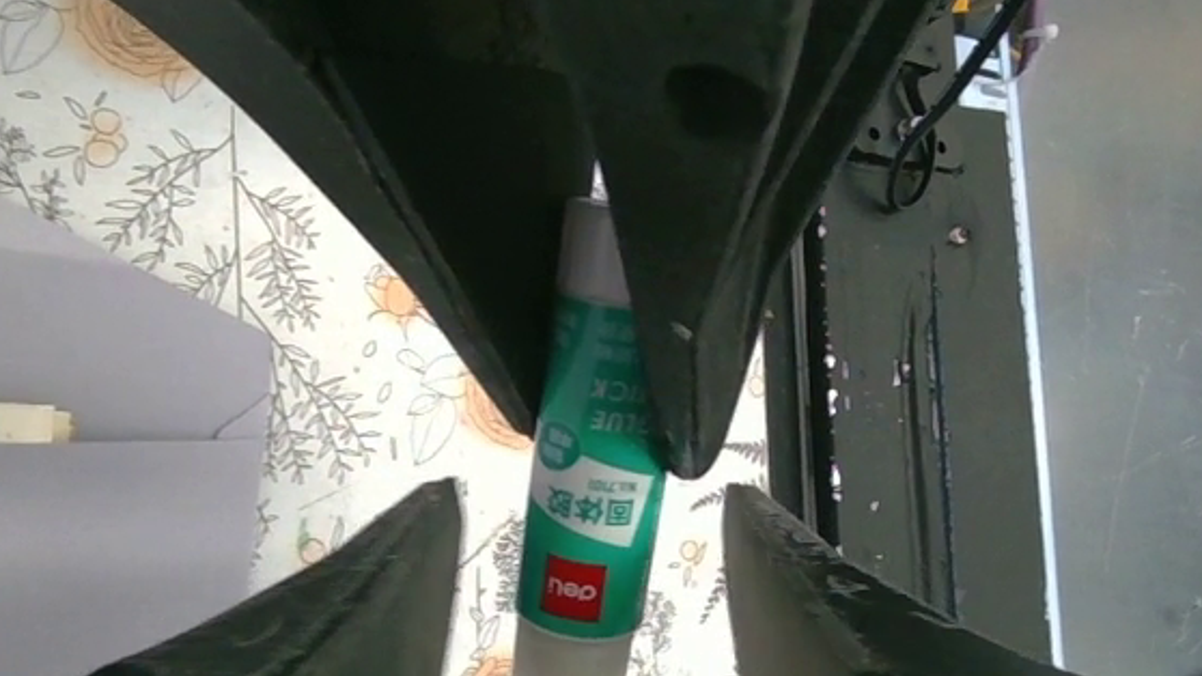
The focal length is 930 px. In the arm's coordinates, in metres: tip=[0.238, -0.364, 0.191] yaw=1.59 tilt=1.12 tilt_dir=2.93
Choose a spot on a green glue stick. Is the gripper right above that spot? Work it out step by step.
Green glue stick: pixel (599, 481)
Where the gripper would land: (587, 505)
Offset right in the picture ≈ -0.008 m
Offset up in the picture ≈ 0.002 m
Picture right, in the arm's axes = (cos(yaw), sin(yaw)) = (cos(1.59), sin(1.59)) = (-0.019, 1.000)
Picture up, in the arm's axes = (-sin(yaw), cos(yaw)) = (-1.000, -0.019)
Move = offset right × picture right + offset up × picture up = -0.008 × (-0.019, 1.000) + 0.002 × (-1.000, -0.019) = (-0.002, -0.008) m
New position = tip + move = (0.238, -0.364) + (-0.002, -0.008) = (0.236, -0.372) m
Length of the move = √((-0.002)² + (-0.008)²) = 0.008 m
Lined up (within 0.02 m)? 0.008 < 0.02, so yes
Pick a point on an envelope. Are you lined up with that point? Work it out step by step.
Envelope: pixel (3, 562)
Where the gripper would land: (587, 505)
Offset right in the picture ≈ -0.104 m
Offset up in the picture ≈ -0.009 m
Picture right, in the arm's axes = (cos(yaw), sin(yaw)) = (cos(1.59), sin(1.59)) = (-0.019, 1.000)
Picture up, in the arm's axes = (-sin(yaw), cos(yaw)) = (-1.000, -0.019)
Move = offset right × picture right + offset up × picture up = -0.104 × (-0.019, 1.000) + (-0.009) × (-1.000, -0.019) = (0.011, -0.104) m
New position = tip + move = (0.238, -0.364) + (0.011, -0.104) = (0.249, -0.468) m
Length of the move = √(0.011² + (-0.104)²) = 0.105 m
Lined up (within 0.02 m)? 0.105 ≥ 0.02, so no
